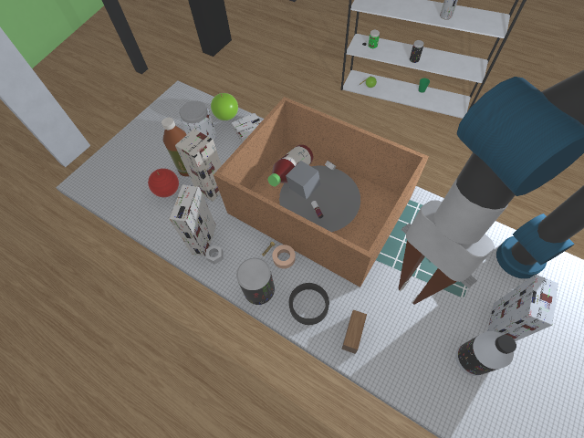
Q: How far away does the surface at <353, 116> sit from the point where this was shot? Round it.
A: 242 centimetres
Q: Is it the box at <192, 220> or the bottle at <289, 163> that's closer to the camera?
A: the box
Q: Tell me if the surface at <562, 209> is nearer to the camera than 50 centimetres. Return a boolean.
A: false
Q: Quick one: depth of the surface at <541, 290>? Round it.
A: 66 centimetres
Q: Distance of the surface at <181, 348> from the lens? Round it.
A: 171 centimetres
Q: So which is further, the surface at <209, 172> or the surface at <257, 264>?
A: the surface at <209, 172>
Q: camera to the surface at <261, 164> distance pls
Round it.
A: 100 centimetres
